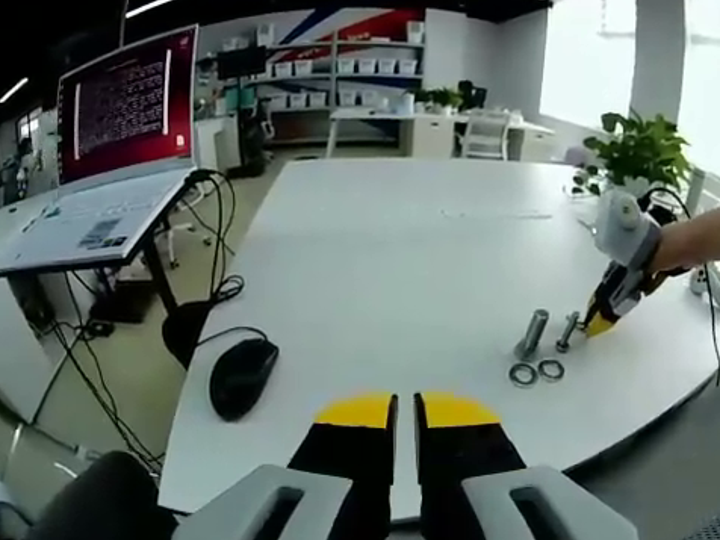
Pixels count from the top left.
Q1. Estimate the distance between the camera and the studs at <531, 333>. Answer in meters. Just the number.
A1. 0.332

Q2. Compared with the potted plant at <637, 155>, is the black mouse at <242, 374> farther from the camera? Answer yes or no.
A2. no

Q3. If I'm looking through this camera, how far away is point <182, 250>, in meters? Just the number.
A3. 2.321

Q4. is point <655, 392> nearer to camera compared to point <401, 174>
Answer yes or no.
A4. yes

Q5. How far from the camera would you say point <277, 456> is, in meters? Just the number.
A5. 0.265

Q6. How far away does point <513, 35> sit from the point where this was shot, in meters? Just the number.
A6. 3.625

Q7. I want to know how far point <333, 167> is from the camera. Answer in meters. Just the number.
A7. 1.102

Q8. Distance of point <203, 253> from the lens, in meters? Just the number.
A8. 2.266

